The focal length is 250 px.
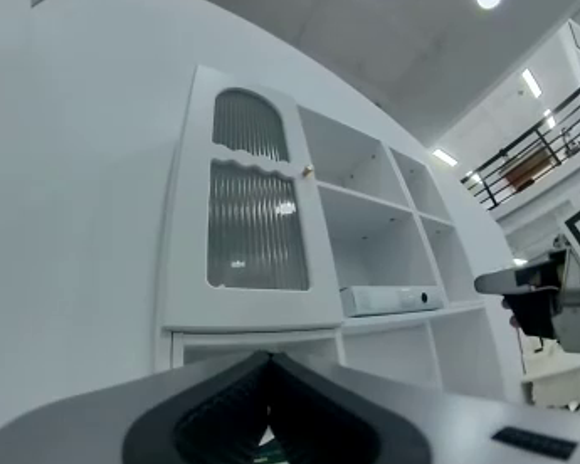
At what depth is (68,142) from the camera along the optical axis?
56.2 cm

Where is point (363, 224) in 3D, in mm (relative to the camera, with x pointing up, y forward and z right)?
(24, 801, 235)

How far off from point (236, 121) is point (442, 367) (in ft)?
3.68

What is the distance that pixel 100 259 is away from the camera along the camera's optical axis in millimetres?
495

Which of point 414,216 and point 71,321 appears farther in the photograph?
point 414,216

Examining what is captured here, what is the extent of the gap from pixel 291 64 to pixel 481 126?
583.4cm

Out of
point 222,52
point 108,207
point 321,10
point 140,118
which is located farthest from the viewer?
point 321,10

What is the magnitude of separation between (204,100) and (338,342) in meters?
0.58

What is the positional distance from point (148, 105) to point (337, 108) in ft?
3.63

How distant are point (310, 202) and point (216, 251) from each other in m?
0.23

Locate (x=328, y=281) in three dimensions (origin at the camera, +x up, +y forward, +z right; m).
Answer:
(-0.089, 0.454, 0.070)

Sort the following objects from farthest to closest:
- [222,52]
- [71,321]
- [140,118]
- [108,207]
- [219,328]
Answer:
[222,52] > [140,118] > [108,207] > [71,321] > [219,328]

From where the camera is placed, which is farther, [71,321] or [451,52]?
[451,52]

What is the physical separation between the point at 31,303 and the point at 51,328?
74 mm

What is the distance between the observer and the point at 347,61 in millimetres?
4432

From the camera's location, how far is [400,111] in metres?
5.17

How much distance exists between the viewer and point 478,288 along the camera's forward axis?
0.999 ft

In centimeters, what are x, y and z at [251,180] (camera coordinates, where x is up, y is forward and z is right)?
(10.0, 48.3, -7.4)

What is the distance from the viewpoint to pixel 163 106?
0.81 m

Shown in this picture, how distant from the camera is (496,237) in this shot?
6.946ft

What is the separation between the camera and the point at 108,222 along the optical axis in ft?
1.78

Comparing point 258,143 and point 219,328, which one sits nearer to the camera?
point 219,328

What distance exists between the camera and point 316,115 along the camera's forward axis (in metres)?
0.78
